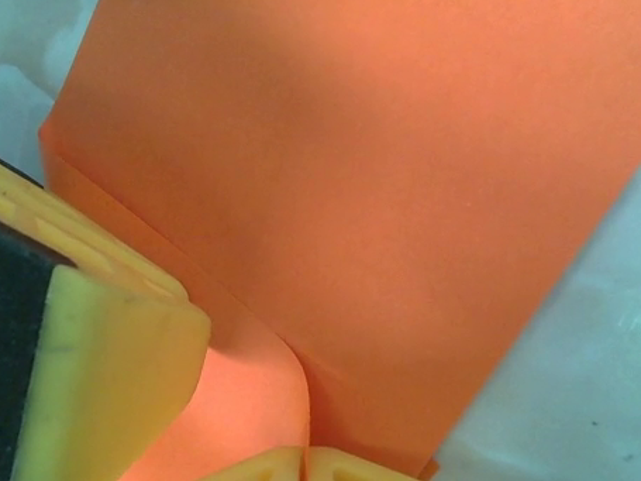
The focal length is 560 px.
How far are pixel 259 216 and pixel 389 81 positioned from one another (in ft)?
0.099

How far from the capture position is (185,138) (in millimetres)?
99

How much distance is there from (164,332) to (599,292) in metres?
0.061

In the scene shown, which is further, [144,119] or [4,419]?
[144,119]

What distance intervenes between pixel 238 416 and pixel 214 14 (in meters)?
0.070

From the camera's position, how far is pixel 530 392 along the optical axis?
0.081m

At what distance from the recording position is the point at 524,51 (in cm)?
7.9

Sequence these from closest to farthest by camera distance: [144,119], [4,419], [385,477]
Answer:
[4,419] → [385,477] → [144,119]

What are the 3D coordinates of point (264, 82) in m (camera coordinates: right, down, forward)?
(-0.009, -0.026, 0.093)

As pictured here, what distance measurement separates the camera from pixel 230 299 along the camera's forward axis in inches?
3.77

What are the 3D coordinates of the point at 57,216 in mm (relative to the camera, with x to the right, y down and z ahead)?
(-39, -3, 80)

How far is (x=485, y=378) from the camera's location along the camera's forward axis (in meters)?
0.082

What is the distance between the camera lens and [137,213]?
0.102 meters

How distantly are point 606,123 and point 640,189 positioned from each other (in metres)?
0.010

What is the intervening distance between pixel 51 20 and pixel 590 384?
115 mm

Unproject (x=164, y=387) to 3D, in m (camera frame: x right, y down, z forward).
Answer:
(-0.023, 0.022, 0.081)

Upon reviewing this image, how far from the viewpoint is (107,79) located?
0.104 m

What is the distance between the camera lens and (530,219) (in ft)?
0.262

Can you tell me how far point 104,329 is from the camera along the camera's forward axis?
0.059 meters

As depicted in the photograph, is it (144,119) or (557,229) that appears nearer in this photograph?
(557,229)

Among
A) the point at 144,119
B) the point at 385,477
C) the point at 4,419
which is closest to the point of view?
the point at 4,419
